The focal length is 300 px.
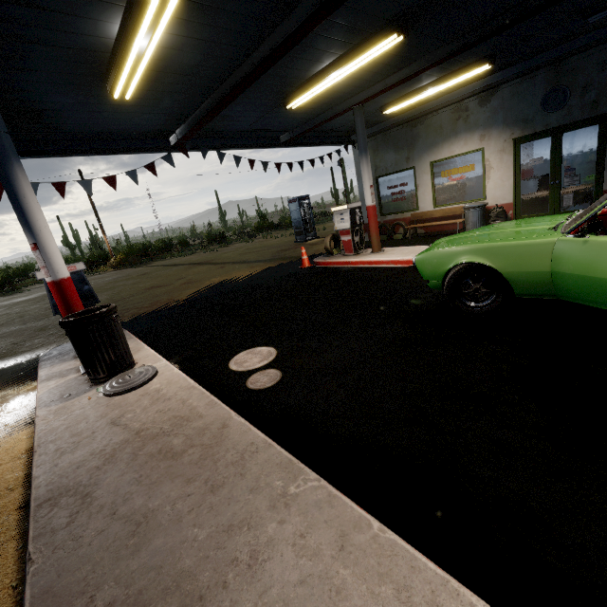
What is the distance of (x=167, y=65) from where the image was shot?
468 centimetres

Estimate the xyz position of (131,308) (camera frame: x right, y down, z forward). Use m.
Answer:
(-5.32, 0.16, 9.38)

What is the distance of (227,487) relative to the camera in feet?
6.40

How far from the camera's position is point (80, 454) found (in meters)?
2.60

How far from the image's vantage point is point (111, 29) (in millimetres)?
3674

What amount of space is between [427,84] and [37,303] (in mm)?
17077

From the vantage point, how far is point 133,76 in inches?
179

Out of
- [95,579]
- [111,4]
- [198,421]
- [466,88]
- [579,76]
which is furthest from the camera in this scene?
[466,88]

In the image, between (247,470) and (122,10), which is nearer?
(247,470)

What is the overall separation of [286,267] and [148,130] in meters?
5.67

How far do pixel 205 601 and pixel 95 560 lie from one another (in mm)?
763

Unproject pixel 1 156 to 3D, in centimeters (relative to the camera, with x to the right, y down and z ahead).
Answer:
(-371, -180, 373)

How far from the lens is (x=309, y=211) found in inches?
739

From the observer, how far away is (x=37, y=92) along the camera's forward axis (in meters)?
4.64

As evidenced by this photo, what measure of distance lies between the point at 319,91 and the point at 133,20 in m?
3.92

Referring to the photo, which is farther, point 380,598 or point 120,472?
point 120,472

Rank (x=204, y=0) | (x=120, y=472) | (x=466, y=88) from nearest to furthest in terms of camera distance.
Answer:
(x=120, y=472) → (x=204, y=0) → (x=466, y=88)

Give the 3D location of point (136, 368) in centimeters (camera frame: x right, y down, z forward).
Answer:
(-225, 87, 407)

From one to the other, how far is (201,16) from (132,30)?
0.85 metres

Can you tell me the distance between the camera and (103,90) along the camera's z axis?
4.99 m

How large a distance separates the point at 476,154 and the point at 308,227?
11240 mm

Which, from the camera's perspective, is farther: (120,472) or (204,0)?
(204,0)

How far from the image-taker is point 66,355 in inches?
216
